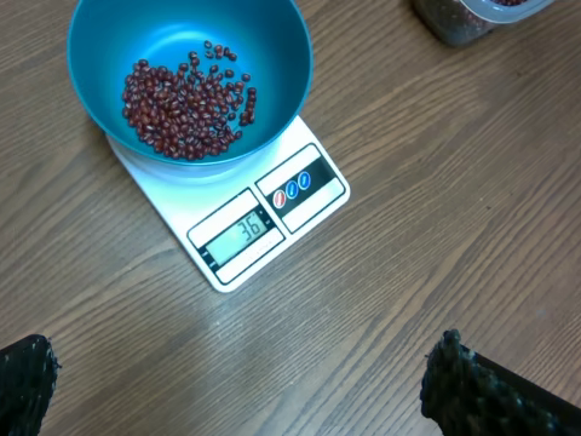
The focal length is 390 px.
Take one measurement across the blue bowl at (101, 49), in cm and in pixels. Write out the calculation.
Real size ~ 15.8 cm
Edge pixels: (73, 82), (310, 82)
Size in pixels = 310 - 73 = 237 px
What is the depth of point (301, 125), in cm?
35.3
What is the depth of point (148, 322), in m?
0.32
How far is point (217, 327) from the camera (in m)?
0.33
